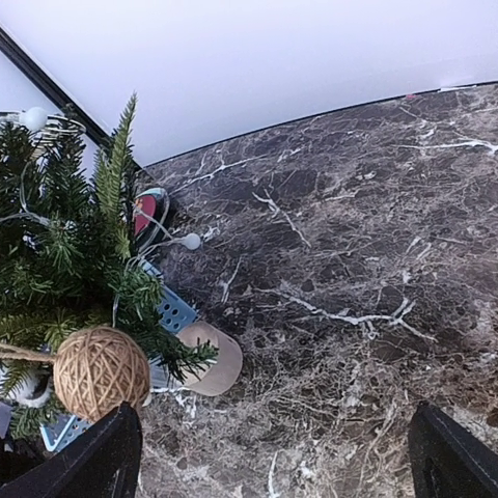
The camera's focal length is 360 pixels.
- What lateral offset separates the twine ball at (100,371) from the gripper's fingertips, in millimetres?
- 85 mm left
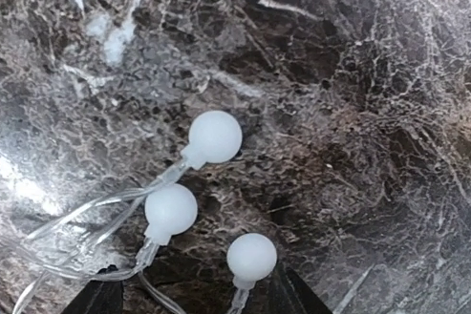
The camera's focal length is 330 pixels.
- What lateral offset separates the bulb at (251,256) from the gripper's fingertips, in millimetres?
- 19 mm right
